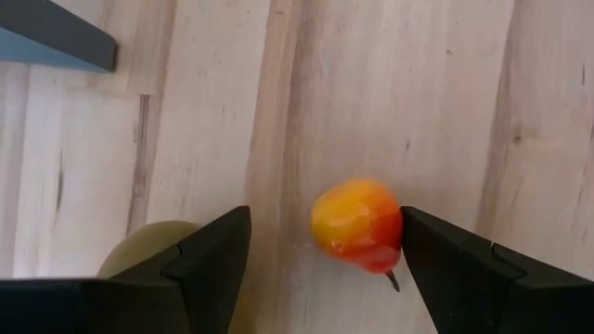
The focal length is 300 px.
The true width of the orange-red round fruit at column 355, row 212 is three centimetres.
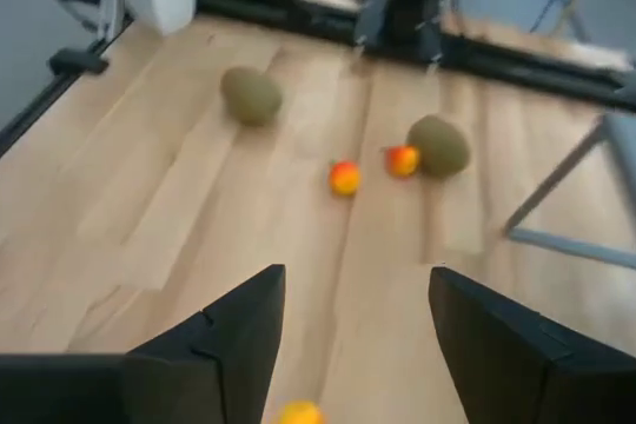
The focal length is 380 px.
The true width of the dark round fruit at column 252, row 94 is seven centimetres.
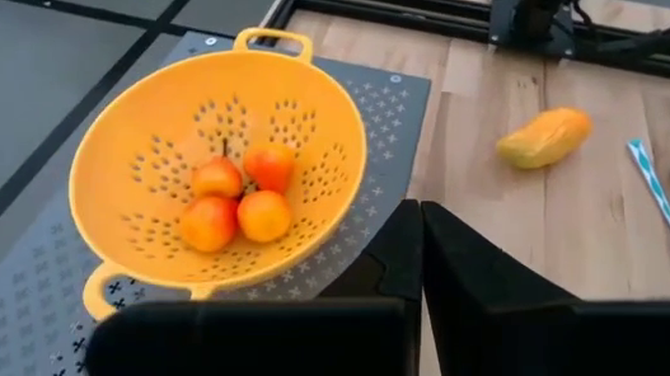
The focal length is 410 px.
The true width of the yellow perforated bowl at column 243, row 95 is fifteen centimetres.
